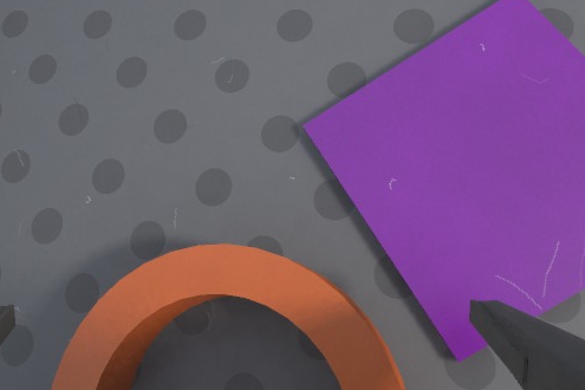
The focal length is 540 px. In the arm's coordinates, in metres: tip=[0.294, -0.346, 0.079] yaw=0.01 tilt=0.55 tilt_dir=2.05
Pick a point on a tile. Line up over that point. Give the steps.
Tile: at (485, 168)
Going straight down, the gripper lands at: (285, 310)
Gap right in the image ≈ 0.064 m
Gap up in the image ≈ 0.040 m
Image right, in the arm's axes = (cos(yaw), sin(yaw)) = (cos(0.01), sin(0.01)) = (1.000, 0.010)
Image up, in the arm's axes = (-sin(yaw), cos(yaw)) = (-0.010, 1.000)
Move = gap right × image right + gap up × image up = 0.064 × (1.000, 0.010) + 0.040 × (-0.010, 1.000) = (0.064, 0.041) m
Goal = tip + move = (0.294, -0.346) + (0.064, 0.041) = (0.358, -0.305) m
Length of the move = √(0.064² + 0.041²) = 0.076 m
Lined up before the move (within 0.02 m)? 0.076 ≥ 0.02, so no
